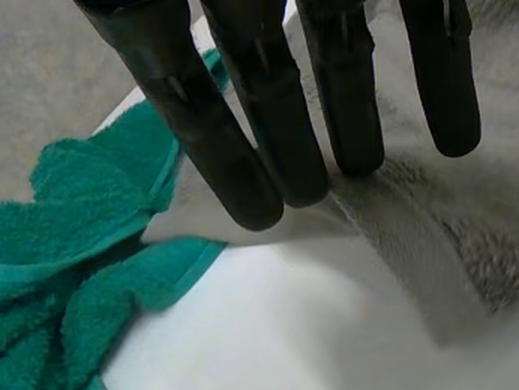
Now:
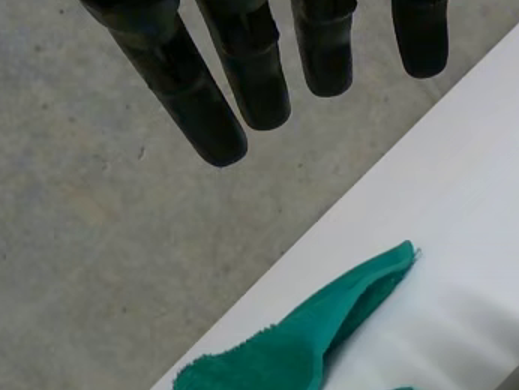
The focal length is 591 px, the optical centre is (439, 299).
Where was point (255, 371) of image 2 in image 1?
[121, 145]
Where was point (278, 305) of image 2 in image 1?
hidden
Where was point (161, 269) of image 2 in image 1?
[11, 83]
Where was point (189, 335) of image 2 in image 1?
hidden
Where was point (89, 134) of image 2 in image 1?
out of view
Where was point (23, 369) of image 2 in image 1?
out of view
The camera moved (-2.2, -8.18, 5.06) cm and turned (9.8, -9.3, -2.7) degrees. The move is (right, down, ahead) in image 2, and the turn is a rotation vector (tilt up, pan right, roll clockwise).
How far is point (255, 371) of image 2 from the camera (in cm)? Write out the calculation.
Same point in image 1: (121, 145)
Lens distortion: small
Without the rotation = (121, 145) rotated by (-9.8, 9.3, 2.7) degrees = (247, 245)
Shift in y = 245 − 371 = -126 px
Pixels from centre = 245 − 299 = -54 px
Depth = (focal length × move down − pixels from centre × move ahead) / shift = (591 × (-8.18) − (-54) × 5.06) / (-126) = (-4834.38 − (-273.24)) / (-126) = -4561.14 / (-126) = 36.2 cm
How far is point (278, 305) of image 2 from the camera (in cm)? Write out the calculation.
Same point in image 1: hidden, so can't triangulate
Depth ≈ 49.6 cm
